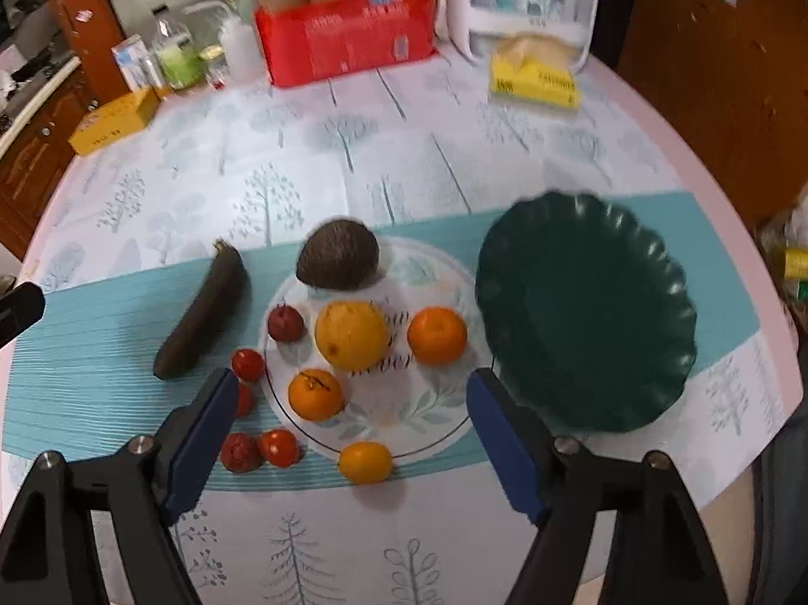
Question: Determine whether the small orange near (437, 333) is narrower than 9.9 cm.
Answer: Yep

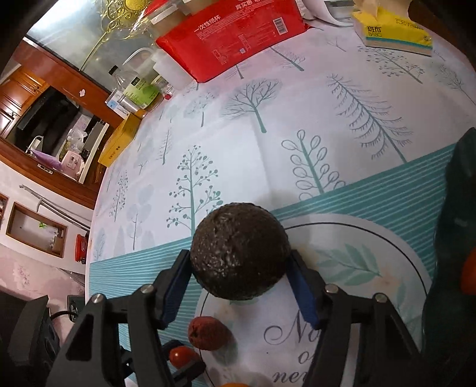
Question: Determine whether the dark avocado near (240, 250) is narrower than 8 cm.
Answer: Yep

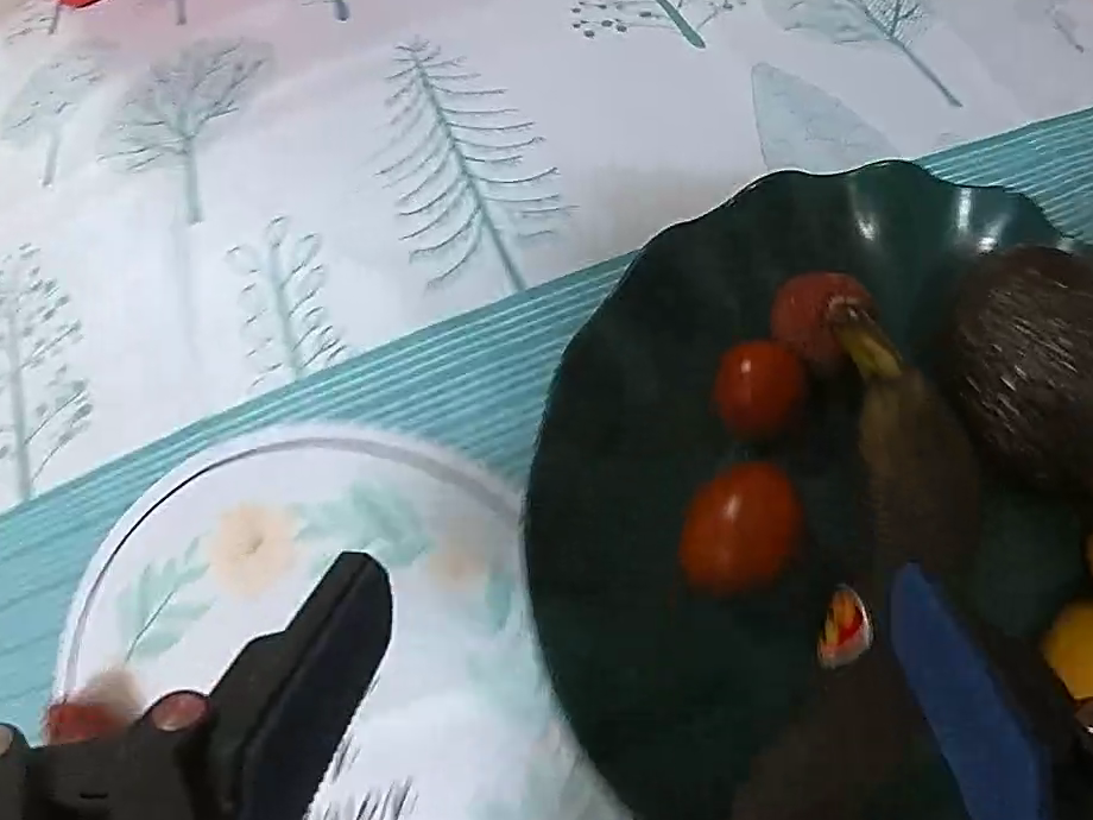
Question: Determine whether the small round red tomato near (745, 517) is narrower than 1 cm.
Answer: Nope

